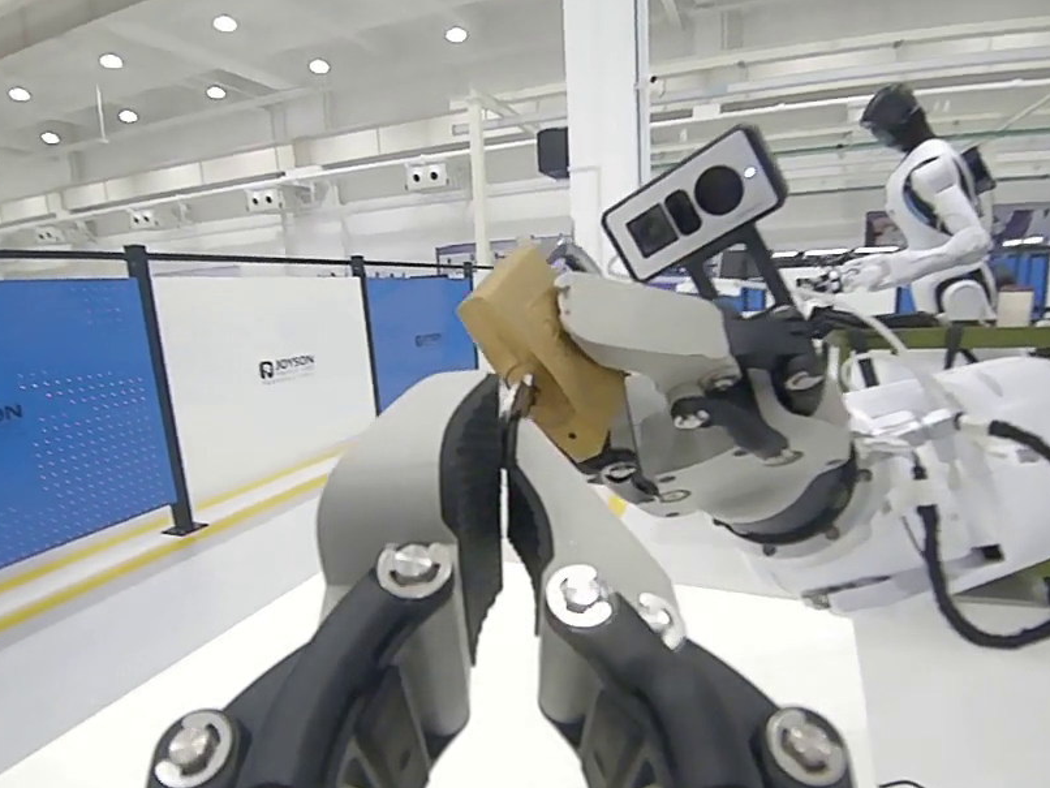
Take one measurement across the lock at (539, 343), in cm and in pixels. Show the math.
Real size: about 4.9 cm
Opposite edges: (492, 271), (607, 446)
Apparent size = sqrt((607 - 492)^2 + (446 - 271)^2) = 209 px
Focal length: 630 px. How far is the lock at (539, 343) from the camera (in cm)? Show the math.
Depth = focal length * real size / apparent size = 630 * 4.9 / 209 = 14.8 cm
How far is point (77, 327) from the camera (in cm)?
215.9
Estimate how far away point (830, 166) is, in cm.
585.5
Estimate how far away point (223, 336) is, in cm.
277.2
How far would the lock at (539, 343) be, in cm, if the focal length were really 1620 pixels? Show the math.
Depth = focal length * real size / apparent size = 1620 * 4.9 / 209 = 38.0 cm
